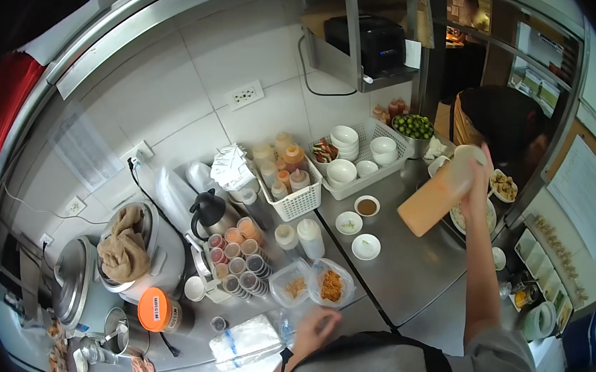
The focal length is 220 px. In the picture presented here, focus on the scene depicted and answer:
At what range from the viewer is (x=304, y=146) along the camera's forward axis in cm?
87.4

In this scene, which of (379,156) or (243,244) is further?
(379,156)

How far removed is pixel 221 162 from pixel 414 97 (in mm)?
837

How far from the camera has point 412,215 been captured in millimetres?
357

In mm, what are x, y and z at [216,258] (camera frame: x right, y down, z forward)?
(-256, 222, 619)

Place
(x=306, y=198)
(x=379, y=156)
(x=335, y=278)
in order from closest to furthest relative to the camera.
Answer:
(x=335, y=278), (x=306, y=198), (x=379, y=156)

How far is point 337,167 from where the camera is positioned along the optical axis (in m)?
0.779

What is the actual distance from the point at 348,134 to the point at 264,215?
0.447 metres

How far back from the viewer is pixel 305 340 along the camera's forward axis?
14.42 inches

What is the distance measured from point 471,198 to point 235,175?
632 mm

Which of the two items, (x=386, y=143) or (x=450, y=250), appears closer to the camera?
(x=450, y=250)

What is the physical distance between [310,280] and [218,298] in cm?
32.1

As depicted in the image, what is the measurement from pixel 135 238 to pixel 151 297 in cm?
18.9

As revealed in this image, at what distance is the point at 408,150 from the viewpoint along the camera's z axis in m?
0.792

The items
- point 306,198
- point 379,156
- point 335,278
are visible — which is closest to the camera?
point 335,278

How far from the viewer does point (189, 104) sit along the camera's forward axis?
23.08 inches

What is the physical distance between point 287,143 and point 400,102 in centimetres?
60.9

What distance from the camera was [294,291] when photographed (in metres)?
0.583

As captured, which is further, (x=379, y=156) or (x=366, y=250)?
(x=379, y=156)

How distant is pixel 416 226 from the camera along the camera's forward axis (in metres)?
0.351

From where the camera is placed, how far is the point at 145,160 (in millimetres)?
610

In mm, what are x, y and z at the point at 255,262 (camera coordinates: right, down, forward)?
(-117, 209, 571)

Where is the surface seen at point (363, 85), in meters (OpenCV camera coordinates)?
(0.150, -0.237, 0.459)
